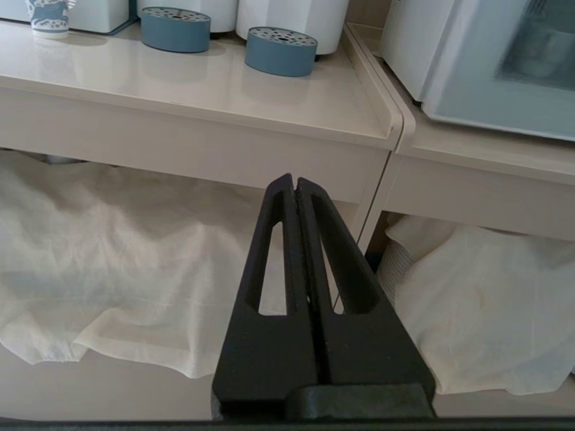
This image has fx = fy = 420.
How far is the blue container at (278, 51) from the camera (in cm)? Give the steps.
Real span ≈ 11.2 cm
Endpoints: (246, 46), (315, 57)
Span in the image = √((315 − 246)² + (57 − 46)²) = 70 px
Distance = focal length × real span ÷ span in the image = 420 × 11.2 ÷ 70 = 67.2 cm
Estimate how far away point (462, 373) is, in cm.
80.3
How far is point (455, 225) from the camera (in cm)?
71.9
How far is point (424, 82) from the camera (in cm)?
60.3
